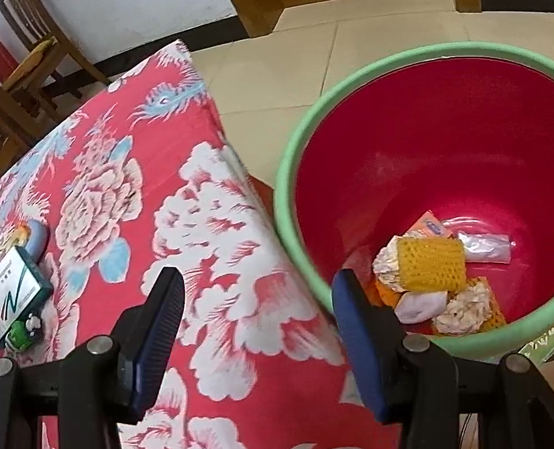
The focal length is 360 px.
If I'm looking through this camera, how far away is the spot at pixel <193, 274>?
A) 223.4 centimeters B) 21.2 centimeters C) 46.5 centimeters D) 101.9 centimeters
B
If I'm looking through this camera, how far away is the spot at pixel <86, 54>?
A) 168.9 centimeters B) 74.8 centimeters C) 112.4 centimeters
A
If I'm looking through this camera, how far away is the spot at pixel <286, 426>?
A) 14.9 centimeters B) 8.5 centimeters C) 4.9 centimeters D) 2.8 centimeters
A
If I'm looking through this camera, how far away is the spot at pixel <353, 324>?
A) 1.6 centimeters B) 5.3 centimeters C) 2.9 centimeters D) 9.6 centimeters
D
